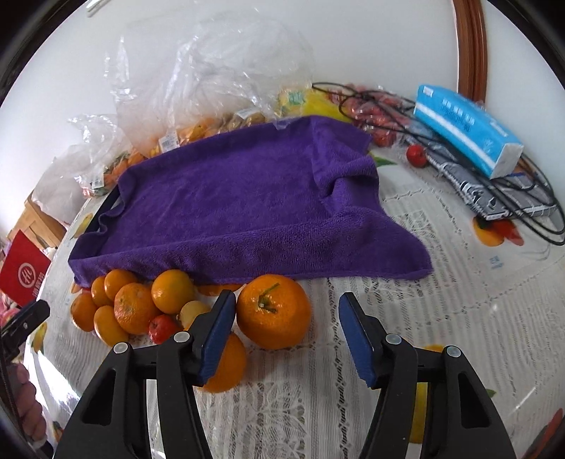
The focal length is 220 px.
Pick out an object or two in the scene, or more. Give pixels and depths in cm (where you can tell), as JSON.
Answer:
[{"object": "towel", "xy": [240, 198], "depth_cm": 21.5}, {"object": "large stemmed orange", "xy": [274, 311], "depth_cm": 10.6}, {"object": "blue tissue pack", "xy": [466, 131]}]

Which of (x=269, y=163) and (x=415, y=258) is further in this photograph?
(x=269, y=163)

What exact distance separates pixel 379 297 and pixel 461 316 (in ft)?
0.210

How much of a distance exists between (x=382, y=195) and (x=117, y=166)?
1.558ft

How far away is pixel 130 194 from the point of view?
0.269 metres

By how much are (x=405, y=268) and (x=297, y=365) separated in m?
0.096

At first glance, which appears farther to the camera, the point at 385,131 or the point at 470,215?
the point at 385,131

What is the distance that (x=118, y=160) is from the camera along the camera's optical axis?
13.00 inches

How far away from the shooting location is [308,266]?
0.470ft

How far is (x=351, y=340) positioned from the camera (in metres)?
0.086

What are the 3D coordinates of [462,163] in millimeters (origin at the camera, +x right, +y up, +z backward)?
(206, 90, -180)

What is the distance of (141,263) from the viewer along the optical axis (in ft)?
0.490

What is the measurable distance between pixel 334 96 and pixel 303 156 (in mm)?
163

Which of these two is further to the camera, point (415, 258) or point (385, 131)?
point (385, 131)

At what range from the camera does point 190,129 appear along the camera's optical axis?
0.315m

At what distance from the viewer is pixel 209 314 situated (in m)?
0.087

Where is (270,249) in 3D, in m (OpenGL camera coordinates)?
(-0.010, -0.006, -0.135)

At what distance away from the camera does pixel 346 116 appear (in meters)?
0.245
